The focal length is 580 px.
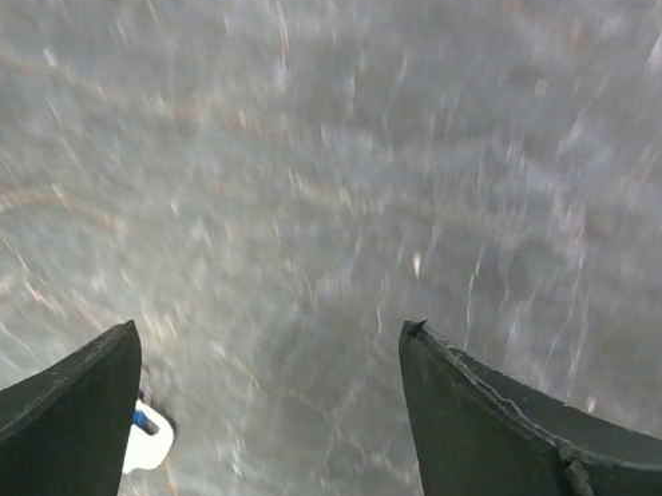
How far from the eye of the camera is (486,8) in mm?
216

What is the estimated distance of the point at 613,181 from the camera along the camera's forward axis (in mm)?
205

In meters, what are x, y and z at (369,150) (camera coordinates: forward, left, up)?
(0.213, -0.013, 0.035)

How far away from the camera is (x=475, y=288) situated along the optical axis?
0.203 meters

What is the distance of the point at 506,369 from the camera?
19.9cm

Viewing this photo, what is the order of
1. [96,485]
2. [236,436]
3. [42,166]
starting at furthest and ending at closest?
[42,166], [236,436], [96,485]

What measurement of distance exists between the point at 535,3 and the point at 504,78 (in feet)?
0.095

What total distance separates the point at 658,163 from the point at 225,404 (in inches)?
6.67

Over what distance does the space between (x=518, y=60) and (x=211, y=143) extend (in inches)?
4.48

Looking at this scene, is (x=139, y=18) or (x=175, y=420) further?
(x=139, y=18)

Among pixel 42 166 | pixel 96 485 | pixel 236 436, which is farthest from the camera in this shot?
pixel 42 166

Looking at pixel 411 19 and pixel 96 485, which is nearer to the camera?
pixel 96 485

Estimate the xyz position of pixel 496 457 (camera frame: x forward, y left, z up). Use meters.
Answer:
(0.087, -0.024, -0.031)

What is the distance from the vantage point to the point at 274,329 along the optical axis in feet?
0.679

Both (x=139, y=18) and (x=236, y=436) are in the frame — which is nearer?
(x=236, y=436)

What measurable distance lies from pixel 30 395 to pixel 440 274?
144 millimetres

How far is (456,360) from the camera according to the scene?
11.7cm

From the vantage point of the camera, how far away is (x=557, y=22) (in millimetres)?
213

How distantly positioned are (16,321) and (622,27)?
0.247 m

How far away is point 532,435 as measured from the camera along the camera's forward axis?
80 mm

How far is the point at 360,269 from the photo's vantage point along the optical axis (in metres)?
0.207

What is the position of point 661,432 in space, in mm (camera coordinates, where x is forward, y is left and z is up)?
(193, -105, -59)

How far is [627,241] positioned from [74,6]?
0.227 meters
